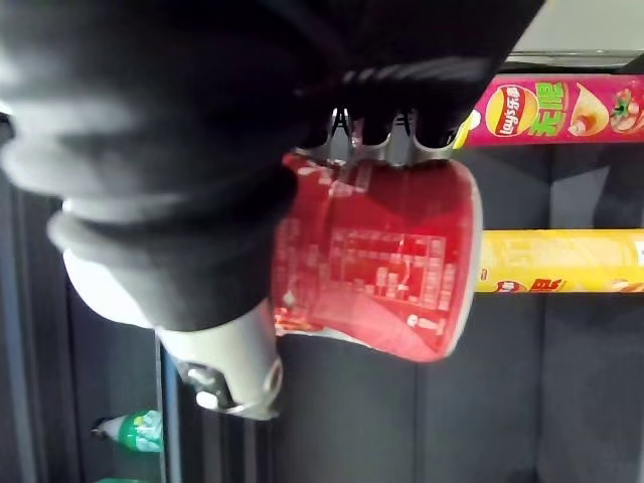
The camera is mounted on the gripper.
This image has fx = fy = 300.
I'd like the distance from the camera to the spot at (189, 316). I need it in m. About 0.065 m from the camera.
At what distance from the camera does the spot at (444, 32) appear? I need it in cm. 5.8 cm from the camera.
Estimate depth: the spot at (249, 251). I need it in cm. Roughly 6.1 cm.
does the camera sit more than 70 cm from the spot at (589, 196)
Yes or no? No.
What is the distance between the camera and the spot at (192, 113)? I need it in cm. Maybe 4.3 cm.
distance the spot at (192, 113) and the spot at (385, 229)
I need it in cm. ~6.0 cm
